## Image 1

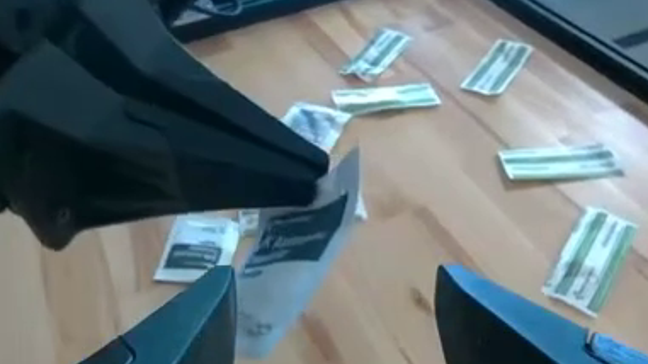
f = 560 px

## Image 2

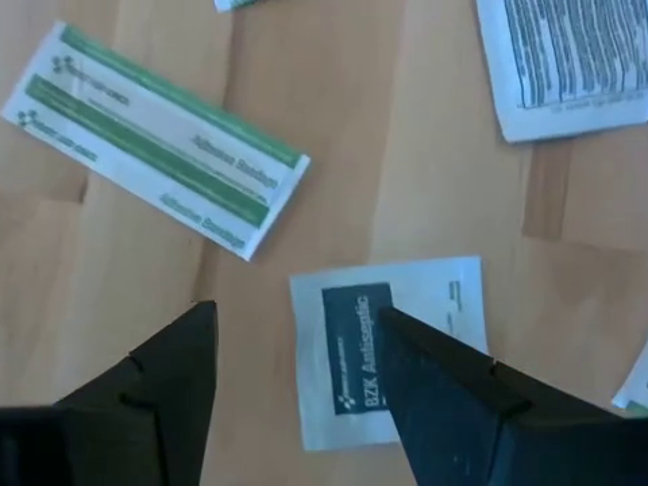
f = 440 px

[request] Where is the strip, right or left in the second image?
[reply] Left
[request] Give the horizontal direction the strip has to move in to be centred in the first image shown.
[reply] Left
